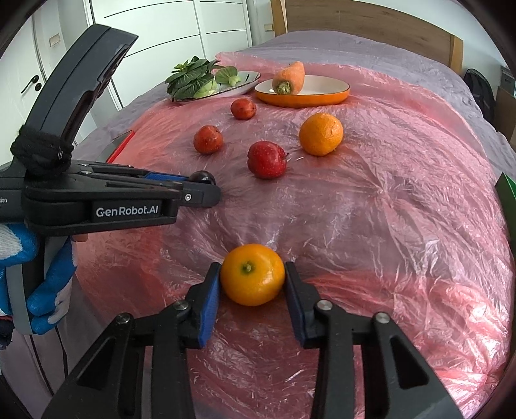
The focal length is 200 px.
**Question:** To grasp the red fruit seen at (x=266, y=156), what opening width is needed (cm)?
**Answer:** 3.2 centimeters or so.

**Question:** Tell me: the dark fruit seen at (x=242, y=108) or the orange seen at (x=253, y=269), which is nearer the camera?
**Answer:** Pretty sure it's the orange.

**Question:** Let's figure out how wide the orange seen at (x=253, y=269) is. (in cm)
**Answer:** Approximately 3.4 centimeters.

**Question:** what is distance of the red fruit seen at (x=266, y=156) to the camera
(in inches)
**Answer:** Maybe 6.1 inches.

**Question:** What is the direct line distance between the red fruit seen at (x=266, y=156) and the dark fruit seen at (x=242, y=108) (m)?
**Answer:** I'd say 0.120 meters.

